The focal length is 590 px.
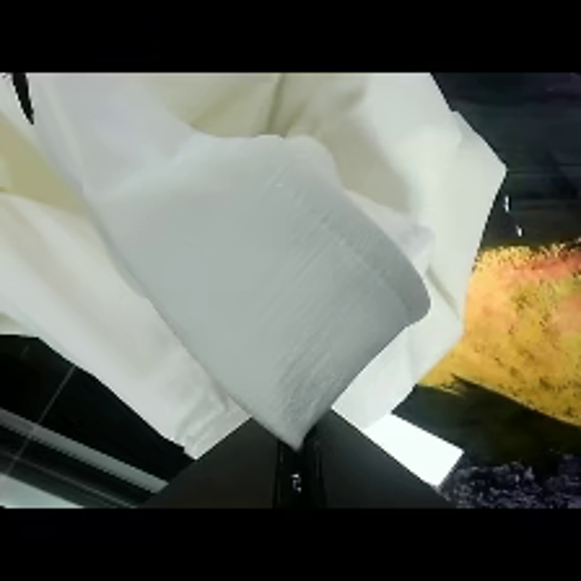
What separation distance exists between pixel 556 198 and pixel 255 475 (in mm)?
344

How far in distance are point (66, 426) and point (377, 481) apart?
34.6 centimetres

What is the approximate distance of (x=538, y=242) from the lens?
393 mm

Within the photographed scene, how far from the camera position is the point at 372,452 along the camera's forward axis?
0.434ft

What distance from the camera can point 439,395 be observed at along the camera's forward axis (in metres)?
0.429

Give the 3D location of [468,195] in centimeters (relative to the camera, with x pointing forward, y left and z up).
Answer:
(34.8, -12.3, 7.4)

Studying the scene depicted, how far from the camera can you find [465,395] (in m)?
0.431

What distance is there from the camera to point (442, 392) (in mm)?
429

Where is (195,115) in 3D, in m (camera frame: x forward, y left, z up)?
(0.328, 0.034, 0.115)

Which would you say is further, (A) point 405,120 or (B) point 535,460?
(B) point 535,460

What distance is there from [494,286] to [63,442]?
0.319 m

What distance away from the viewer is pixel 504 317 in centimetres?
41.1

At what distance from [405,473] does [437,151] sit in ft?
0.822

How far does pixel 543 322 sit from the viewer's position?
0.414 metres

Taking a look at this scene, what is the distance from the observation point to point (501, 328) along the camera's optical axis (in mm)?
413

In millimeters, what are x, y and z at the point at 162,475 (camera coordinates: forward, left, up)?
(439, 71, -113)

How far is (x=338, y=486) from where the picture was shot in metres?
0.118

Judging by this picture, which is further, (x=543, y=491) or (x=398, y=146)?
(x=543, y=491)

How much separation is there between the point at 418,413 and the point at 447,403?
0.072ft

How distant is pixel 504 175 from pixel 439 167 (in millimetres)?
49
